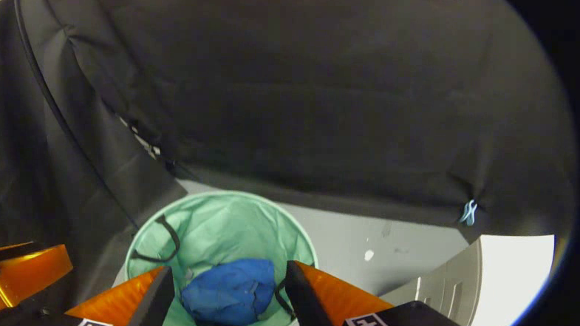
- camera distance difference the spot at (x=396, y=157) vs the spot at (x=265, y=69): 0.18 m.
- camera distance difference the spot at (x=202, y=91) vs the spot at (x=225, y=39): 0.15 m.
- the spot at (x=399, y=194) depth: 0.93 m.
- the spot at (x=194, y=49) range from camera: 0.56 m.
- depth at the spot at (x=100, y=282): 0.80 m.
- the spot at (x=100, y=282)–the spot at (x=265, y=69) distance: 1.38 m.
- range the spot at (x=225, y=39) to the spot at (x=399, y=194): 0.90 m.
